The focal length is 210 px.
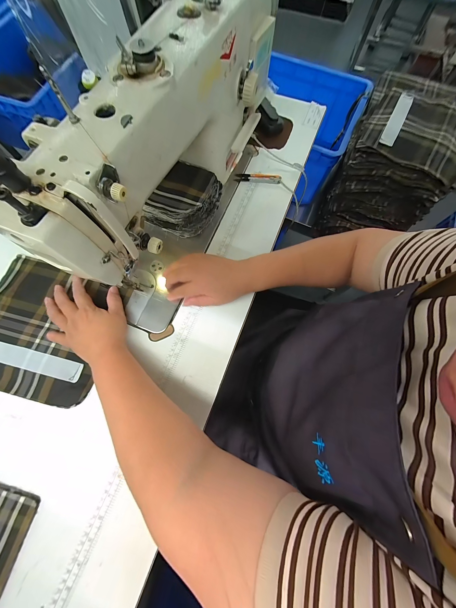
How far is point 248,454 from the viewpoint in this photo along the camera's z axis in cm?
44.9

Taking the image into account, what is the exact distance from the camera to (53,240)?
18.5 centimetres

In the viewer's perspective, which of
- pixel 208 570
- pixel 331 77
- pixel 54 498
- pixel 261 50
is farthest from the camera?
pixel 331 77

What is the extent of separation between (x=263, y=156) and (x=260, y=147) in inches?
0.83

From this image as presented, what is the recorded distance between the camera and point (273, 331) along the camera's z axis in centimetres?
51.7

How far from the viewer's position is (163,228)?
0.420 m

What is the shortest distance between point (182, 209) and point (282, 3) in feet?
7.527

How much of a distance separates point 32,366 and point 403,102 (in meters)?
0.947

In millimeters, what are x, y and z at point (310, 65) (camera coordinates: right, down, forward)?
(253, -732, 647)

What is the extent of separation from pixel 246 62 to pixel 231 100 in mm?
57

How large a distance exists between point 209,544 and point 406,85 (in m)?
1.098

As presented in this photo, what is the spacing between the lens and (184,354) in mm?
357

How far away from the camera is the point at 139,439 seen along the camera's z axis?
0.224 meters

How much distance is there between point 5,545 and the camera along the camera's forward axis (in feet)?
0.904

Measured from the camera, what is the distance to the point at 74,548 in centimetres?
27.9

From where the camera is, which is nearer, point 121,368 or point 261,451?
point 121,368

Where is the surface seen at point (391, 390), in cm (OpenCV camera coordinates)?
(12.3, 6.5, 15.8)

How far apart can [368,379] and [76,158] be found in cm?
32.8

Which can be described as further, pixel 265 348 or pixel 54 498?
pixel 265 348

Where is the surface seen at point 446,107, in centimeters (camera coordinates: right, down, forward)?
(50.9, -45.6, 48.9)

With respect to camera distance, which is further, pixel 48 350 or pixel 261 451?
pixel 261 451

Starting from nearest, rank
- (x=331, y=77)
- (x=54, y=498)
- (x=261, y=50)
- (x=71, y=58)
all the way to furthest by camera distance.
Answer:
(x=54, y=498) < (x=261, y=50) < (x=71, y=58) < (x=331, y=77)

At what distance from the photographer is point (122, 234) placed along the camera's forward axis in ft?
0.663
